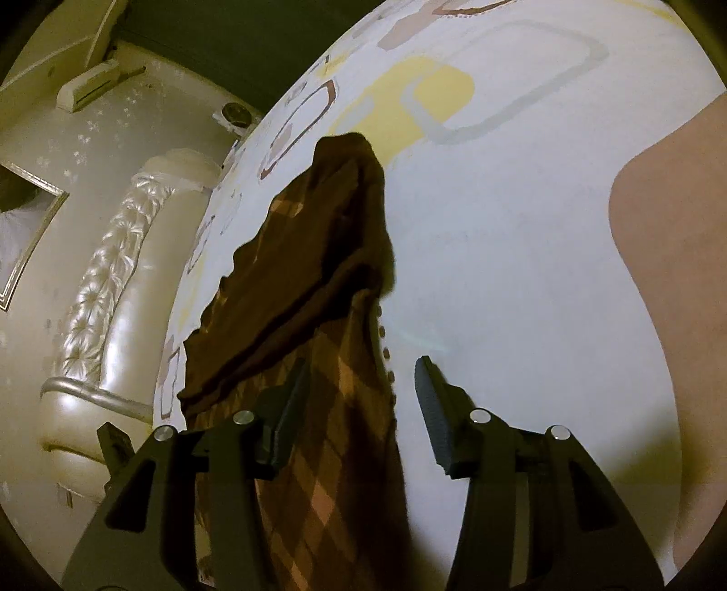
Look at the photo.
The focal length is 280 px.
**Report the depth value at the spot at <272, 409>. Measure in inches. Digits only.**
3.2

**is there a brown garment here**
yep

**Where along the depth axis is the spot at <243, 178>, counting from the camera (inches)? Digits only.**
29.7

